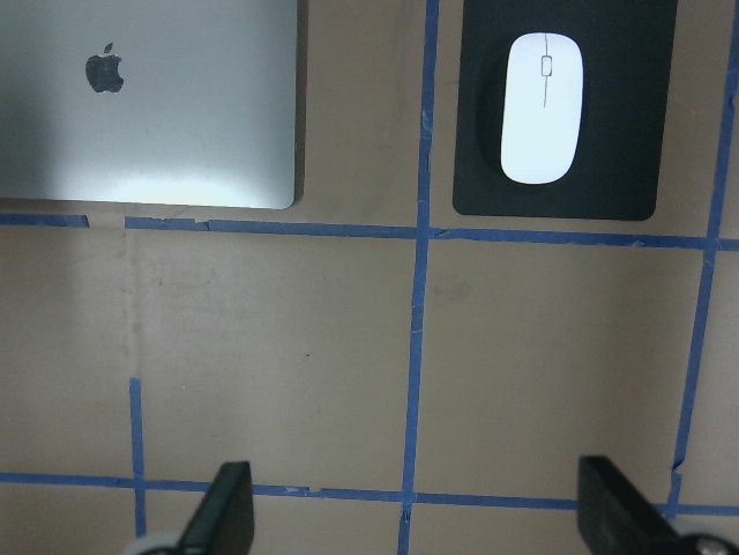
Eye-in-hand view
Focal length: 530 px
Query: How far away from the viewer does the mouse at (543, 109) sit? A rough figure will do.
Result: Approx. 407 mm
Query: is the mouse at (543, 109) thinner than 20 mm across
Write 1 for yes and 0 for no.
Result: 0
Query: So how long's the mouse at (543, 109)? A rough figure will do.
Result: Approx. 113 mm
